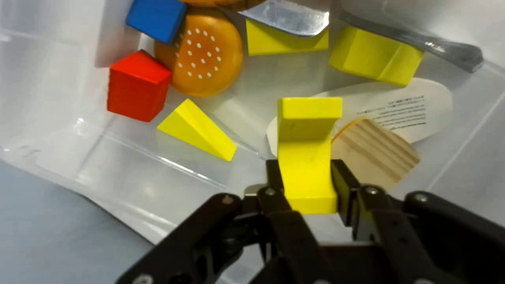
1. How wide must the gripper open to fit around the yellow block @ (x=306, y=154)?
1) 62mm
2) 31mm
2
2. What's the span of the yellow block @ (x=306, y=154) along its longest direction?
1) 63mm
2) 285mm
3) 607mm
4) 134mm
1
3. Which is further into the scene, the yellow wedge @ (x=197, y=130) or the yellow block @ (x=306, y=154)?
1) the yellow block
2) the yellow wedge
2
